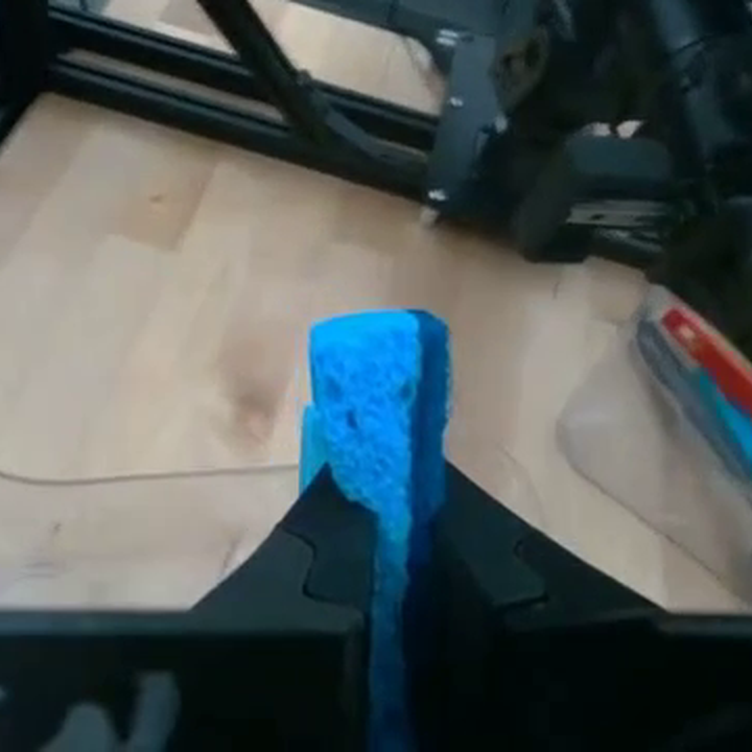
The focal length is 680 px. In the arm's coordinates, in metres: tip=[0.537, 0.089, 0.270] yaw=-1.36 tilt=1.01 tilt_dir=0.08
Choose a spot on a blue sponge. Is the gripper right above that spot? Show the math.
Blue sponge: pixel (372, 427)
Where the gripper would land: (378, 487)
Gap right in the picture ≈ -0.008 m
Gap up in the picture ≈ -0.005 m (measured parallel to the ground, though from here the point appears above the landing spot)
Picture right, in the arm's axes = (cos(yaw), sin(yaw)) = (cos(-1.36), sin(-1.36)) = (0.209, -0.978)
Picture up, in the arm's axes = (-sin(yaw), cos(yaw)) = (0.978, 0.209)
Move = gap right · picture right + gap up · picture up = -0.008 · (0.209, -0.978) + (-0.005) · (0.978, 0.209) = (-0.007, 0.007) m
New position = tip + move = (0.537, 0.089) + (-0.007, 0.007) = (0.530, 0.096) m
Distance to move = √((-0.007)² + 0.007²) = 0.010 m
Lined up (within 0.02 m)? 0.010 < 0.02, so yes
